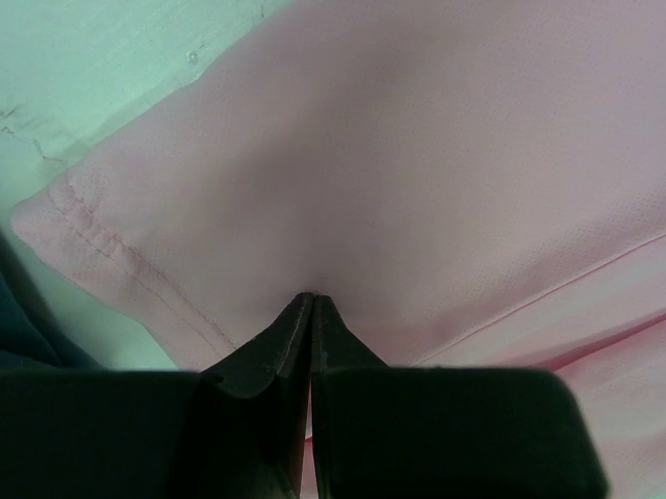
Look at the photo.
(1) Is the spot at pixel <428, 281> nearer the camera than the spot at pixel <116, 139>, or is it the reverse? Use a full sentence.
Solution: Of the spot at pixel <428, 281> and the spot at pixel <116, 139>, the one in front from the camera's view is the spot at pixel <116, 139>.
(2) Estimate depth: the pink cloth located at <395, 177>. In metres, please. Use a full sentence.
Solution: The image puts the pink cloth located at <395, 177> at a depth of 0.129 m.
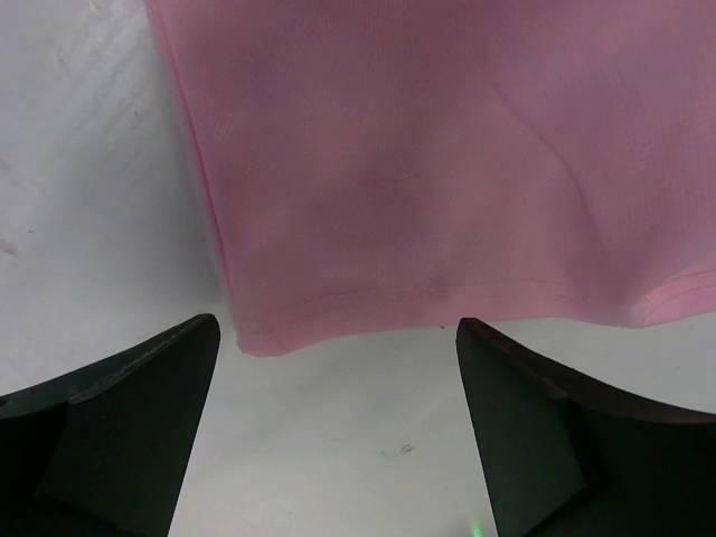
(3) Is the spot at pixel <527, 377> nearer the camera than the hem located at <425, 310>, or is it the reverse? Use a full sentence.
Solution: Of the spot at pixel <527, 377> and the hem located at <425, 310>, the one in front from the camera's view is the spot at pixel <527, 377>.
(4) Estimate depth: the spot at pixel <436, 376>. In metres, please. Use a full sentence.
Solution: The image puts the spot at pixel <436, 376> at a depth of 0.193 m.
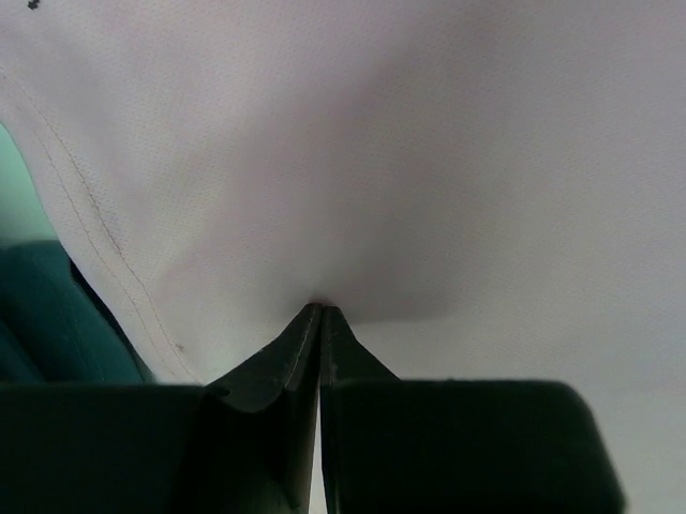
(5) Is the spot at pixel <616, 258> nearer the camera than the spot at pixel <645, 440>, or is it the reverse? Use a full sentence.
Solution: Of the spot at pixel <616, 258> and the spot at pixel <645, 440>, the one in front from the camera's view is the spot at pixel <616, 258>.
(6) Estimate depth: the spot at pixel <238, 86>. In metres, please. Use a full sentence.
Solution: The image puts the spot at pixel <238, 86> at a depth of 0.113 m.
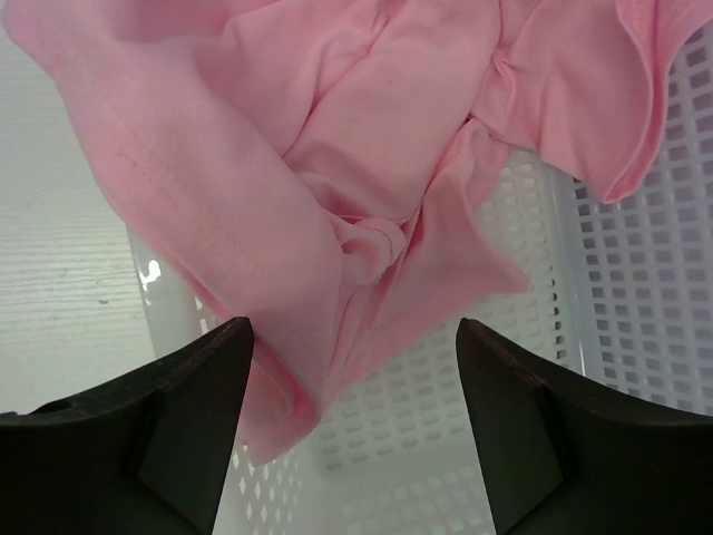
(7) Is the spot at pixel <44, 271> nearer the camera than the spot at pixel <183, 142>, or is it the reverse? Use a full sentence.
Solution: Of the spot at pixel <44, 271> and the spot at pixel <183, 142>, the one in front from the camera's view is the spot at pixel <183, 142>.
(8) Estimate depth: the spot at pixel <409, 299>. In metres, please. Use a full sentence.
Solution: The image puts the spot at pixel <409, 299> at a depth of 0.251 m.
